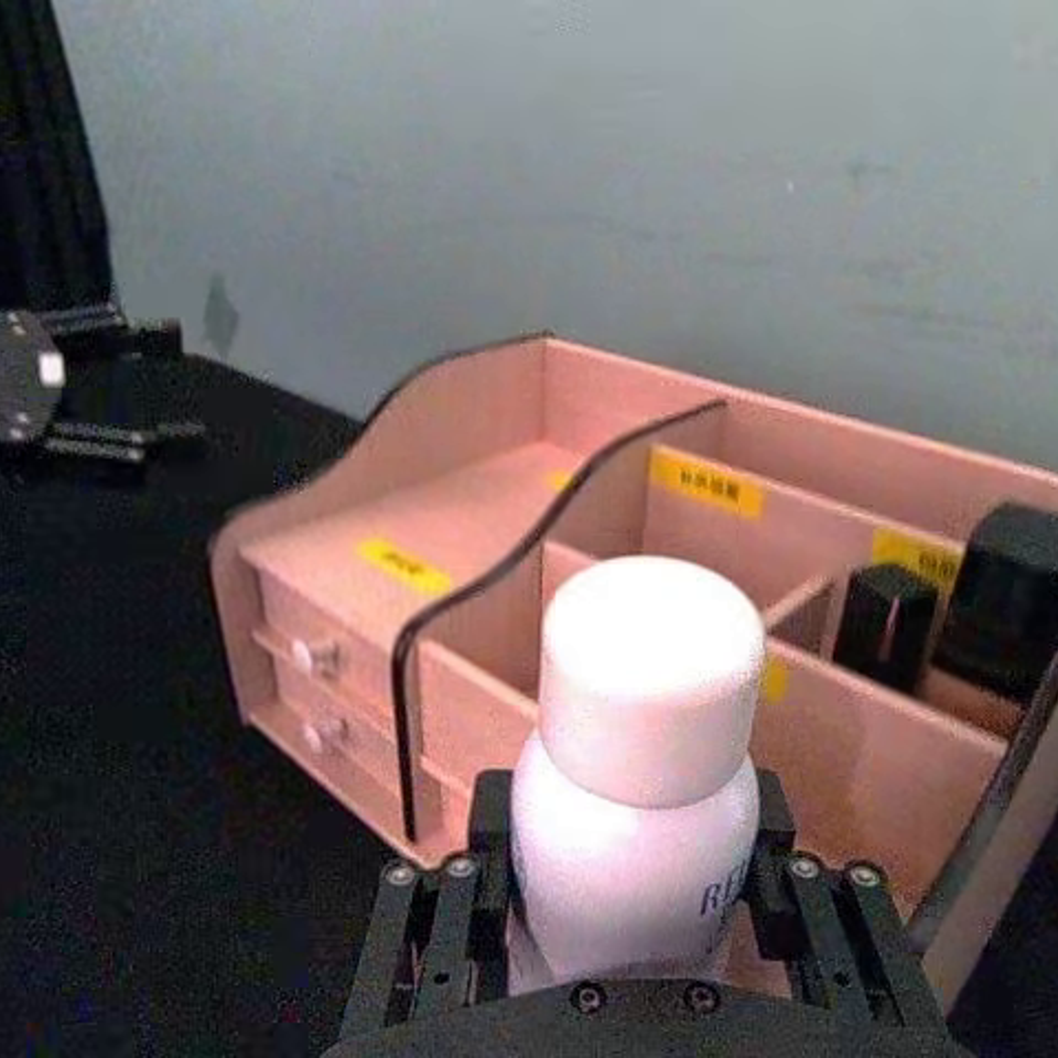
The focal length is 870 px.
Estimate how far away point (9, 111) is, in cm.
84.6
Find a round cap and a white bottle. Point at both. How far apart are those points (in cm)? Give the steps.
Round cap: pixel (651, 640), depth ≈ 12.2 cm
White bottle: pixel (631, 781), depth ≈ 12.4 cm
Difference in the image plane ≈ 2.1 cm
Depth difference = 12.4 - 12.2 = 0.2 cm
Total distance = √(difference in the image plane² + depth difference²) = √(2.1² + 0.2²) = 2.1 cm
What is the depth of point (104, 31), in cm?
80.7
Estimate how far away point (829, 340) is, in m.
0.438
